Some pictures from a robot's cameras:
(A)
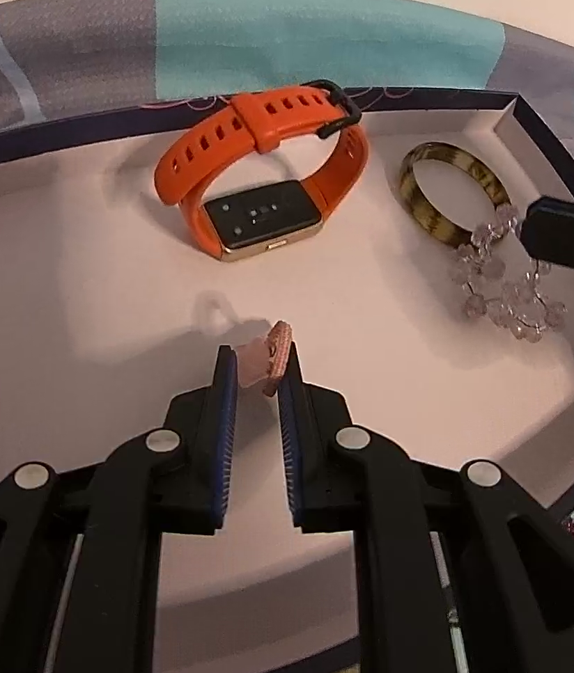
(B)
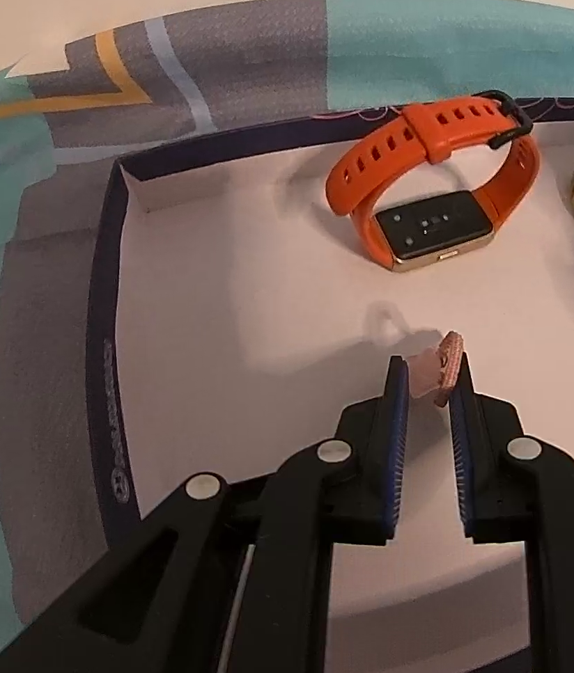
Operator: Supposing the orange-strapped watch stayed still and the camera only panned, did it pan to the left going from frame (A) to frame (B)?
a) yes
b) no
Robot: a
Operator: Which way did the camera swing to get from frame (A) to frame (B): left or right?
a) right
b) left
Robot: b
